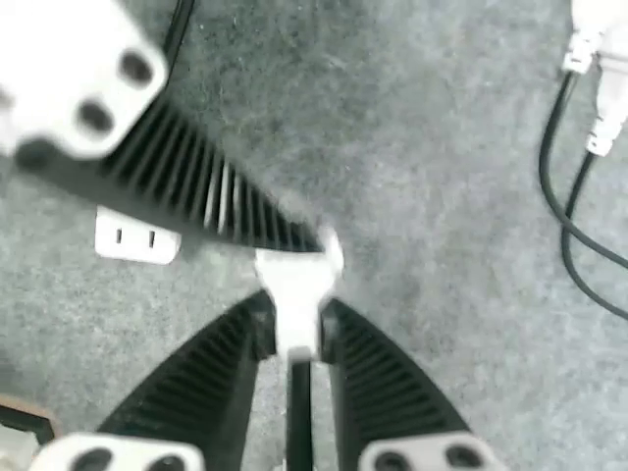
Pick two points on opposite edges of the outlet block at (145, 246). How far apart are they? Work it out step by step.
True span ≈ 3.2 cm
Endpoints: (96, 229), (174, 257)
Span in the image = √((174 − 96)² + (257 − 229)²) = 83 px
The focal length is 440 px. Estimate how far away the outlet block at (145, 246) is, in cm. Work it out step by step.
Distance = focal length × true span / span in the image = 440 × 3.2 / 83 = 17.0 cm
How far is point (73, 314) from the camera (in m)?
0.210
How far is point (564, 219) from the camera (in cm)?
23.2
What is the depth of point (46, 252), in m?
0.199
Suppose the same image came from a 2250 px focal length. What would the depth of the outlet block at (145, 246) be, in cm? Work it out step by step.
Distance = focal length × true span / span in the image = 2250 × 3.2 / 83 = 86.7 cm
